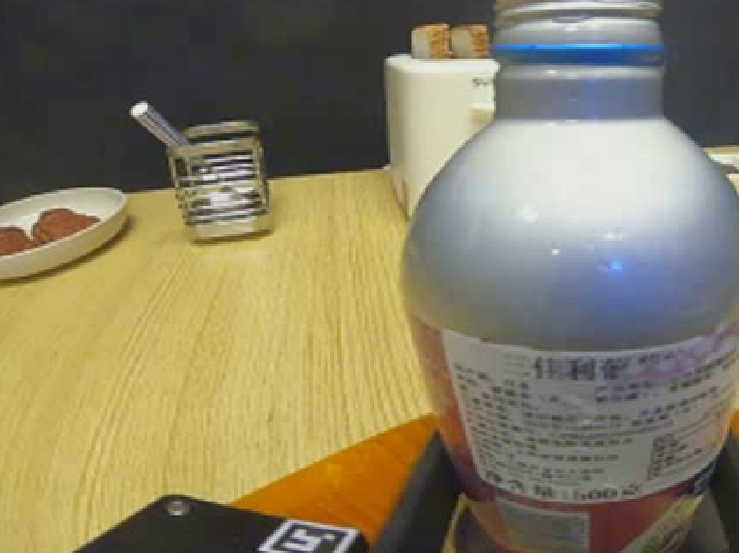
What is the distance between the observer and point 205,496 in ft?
0.618

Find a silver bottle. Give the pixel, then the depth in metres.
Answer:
[579,271], 0.070 metres

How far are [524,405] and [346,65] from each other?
57.8 cm

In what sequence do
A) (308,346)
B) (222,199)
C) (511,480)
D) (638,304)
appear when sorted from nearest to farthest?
(638,304) → (511,480) → (308,346) → (222,199)

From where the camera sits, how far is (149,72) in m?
0.577

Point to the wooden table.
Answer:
[168,358]

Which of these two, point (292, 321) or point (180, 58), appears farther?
point (180, 58)

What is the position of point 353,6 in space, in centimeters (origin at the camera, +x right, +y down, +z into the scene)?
(-3.6, -32.4, 55.4)

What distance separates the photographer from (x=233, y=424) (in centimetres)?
22.7

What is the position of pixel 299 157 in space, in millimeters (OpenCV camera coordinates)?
(-84, -149, 636)

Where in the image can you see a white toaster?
(439, 112)

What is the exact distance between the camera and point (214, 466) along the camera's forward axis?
0.204 m

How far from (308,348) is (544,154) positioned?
0.216 m

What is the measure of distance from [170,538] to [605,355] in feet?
0.253

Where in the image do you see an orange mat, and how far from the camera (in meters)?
[327,498], 0.103 meters

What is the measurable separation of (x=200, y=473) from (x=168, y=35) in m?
0.541

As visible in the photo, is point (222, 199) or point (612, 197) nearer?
point (612, 197)

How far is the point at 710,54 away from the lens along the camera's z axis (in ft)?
1.873

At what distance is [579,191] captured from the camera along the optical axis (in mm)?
71

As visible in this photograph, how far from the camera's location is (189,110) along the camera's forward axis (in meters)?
0.600

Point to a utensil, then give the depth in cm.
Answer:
[217, 178], 41.7 cm

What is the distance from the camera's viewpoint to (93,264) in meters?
0.403
